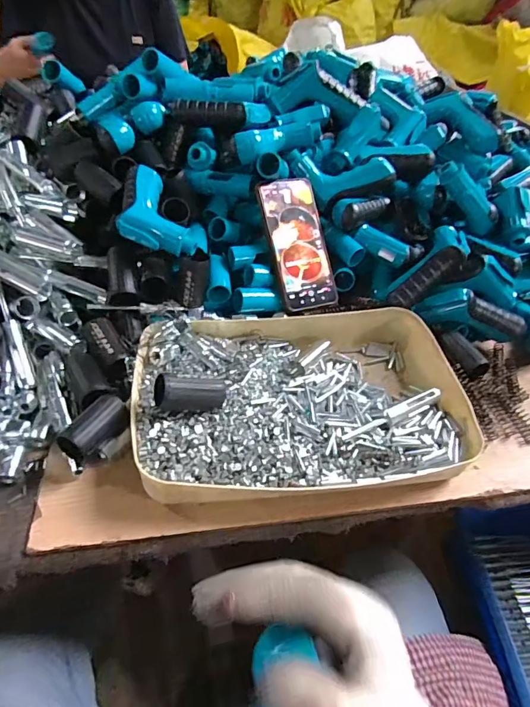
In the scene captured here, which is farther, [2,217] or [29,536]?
[2,217]

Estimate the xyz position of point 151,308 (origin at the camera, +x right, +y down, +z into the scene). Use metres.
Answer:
(-0.132, -0.052, 0.516)

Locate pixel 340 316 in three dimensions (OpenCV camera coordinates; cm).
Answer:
(9.6, -4.7, 55.8)

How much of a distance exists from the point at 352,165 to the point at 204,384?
382mm

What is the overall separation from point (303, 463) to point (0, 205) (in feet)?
1.526

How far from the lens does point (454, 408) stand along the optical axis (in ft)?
1.523

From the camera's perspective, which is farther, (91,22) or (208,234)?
(91,22)

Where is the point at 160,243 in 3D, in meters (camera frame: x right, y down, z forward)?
(-0.115, -0.121, 0.486)

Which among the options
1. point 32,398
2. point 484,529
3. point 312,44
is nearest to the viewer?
point 32,398

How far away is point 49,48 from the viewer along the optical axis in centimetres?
89.2

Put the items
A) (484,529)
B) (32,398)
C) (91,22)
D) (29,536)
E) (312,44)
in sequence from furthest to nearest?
(312,44) > (91,22) > (484,529) > (32,398) > (29,536)

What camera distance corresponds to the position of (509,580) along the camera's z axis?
623 millimetres

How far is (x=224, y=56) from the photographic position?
2.071m

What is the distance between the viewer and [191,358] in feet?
1.645

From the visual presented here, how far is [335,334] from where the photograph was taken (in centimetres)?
56.0

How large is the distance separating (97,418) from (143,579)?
583 mm

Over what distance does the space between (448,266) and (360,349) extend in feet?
0.479

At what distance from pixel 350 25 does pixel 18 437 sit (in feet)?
8.639

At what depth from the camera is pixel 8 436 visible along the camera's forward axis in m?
0.409

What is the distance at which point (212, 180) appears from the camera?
1.861 ft

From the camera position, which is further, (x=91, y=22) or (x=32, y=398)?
(x=91, y=22)

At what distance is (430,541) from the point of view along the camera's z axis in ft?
2.258

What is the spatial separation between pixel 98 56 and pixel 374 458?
1297 mm
